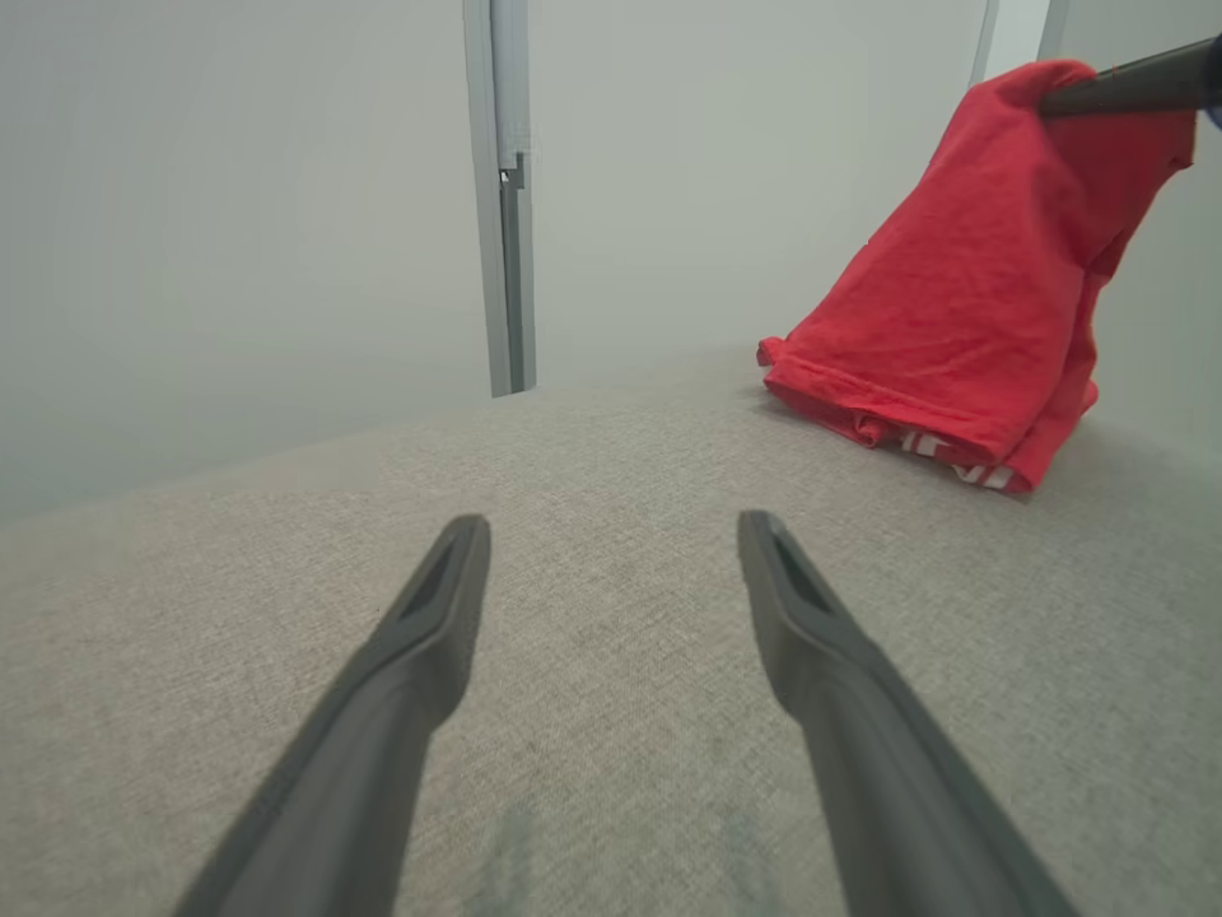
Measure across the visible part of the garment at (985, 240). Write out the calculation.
True span ≈ 19.2 cm
Edges: (896, 445), (1064, 60)
Apparent span = sqrt((1064 - 896)^2 + (445 - 60)^2) = 420 px
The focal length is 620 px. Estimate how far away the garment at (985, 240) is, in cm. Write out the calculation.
Depth = focal length * true span / apparent span = 620 * 19.2 / 420 = 28.3 cm
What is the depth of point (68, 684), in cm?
16.7
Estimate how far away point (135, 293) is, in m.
0.470
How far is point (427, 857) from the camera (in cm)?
13.0
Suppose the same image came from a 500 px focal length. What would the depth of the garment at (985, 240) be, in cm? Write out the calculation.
Depth = focal length * true span / apparent span = 500 * 19.2 / 420 = 22.9 cm
